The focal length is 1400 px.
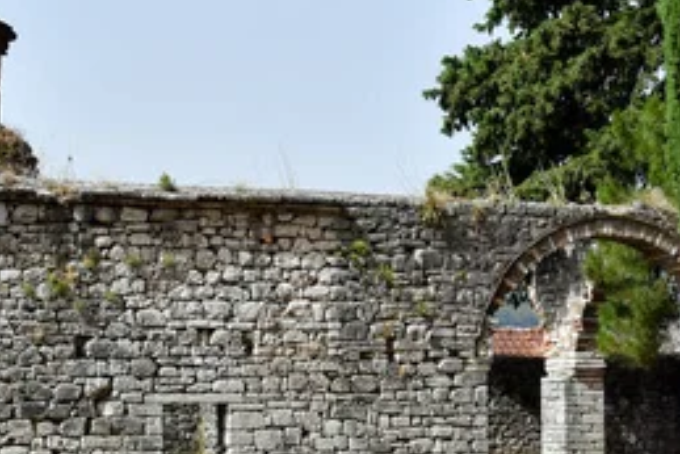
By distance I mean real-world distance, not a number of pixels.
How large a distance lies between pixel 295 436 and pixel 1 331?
3.55 metres

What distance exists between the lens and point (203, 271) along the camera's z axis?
15820mm

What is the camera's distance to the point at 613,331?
23.8 meters

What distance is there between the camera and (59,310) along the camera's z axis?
15.2 metres

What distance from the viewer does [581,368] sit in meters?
21.5

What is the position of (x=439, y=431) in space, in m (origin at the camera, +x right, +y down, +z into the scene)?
(1.19, 2.45, 16.60)

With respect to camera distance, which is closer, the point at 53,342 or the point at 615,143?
the point at 53,342

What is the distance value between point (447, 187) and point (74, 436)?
40.2 ft

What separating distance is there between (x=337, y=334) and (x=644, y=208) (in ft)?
15.9

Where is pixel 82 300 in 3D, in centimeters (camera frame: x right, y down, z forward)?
(-283, 81, 1526)

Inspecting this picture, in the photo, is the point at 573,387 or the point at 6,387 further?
the point at 573,387

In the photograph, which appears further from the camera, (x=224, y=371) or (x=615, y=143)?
(x=615, y=143)

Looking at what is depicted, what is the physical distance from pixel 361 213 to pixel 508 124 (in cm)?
1048

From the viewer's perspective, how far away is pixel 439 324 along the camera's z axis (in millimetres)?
16780

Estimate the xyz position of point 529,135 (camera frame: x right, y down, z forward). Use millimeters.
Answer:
(3518, -1696, 26416)

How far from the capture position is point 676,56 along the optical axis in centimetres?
1695

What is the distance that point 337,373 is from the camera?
16239 millimetres

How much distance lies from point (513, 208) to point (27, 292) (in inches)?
239

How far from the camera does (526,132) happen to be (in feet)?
86.4

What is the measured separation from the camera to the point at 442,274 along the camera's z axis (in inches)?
666

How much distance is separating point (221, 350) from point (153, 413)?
1.07 m
